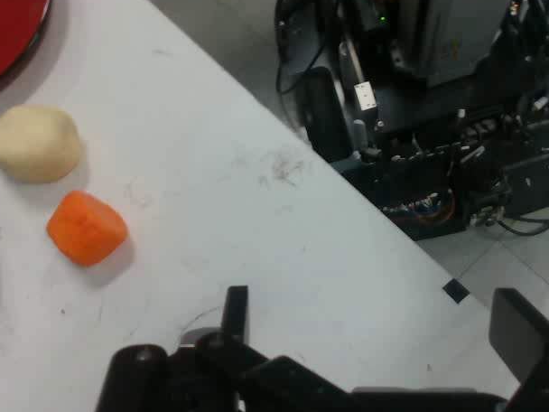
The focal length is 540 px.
What's the range from the camera to the spot at [96, 97], in cm? Round it. -> 56 cm
What's the range from the camera to the spot at [359, 380], in cm? Round it. -> 46 cm
What's the range from the camera to the spot at [408, 79], in cm? Round it. -> 81 cm
What's the range from the camera to the spot at [448, 96], in cm? Round it. -> 80 cm
What's the range from the camera to the spot at [36, 190], in cm? Round it. -> 55 cm
What's the range from the camera to the spot at [155, 222], in cm? Round it. -> 52 cm
